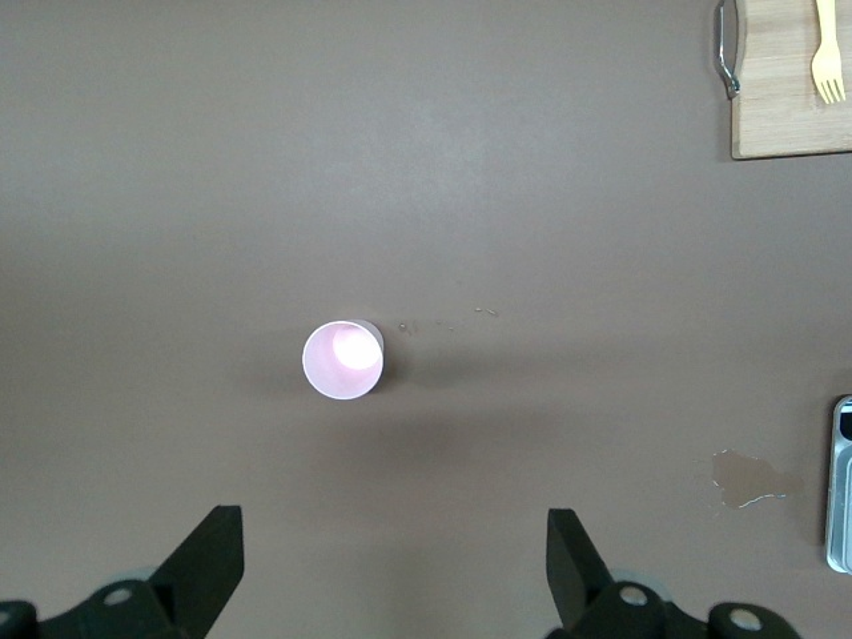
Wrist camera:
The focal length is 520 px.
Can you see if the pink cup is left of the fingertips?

Yep

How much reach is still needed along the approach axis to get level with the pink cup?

Approximately 15.7 in

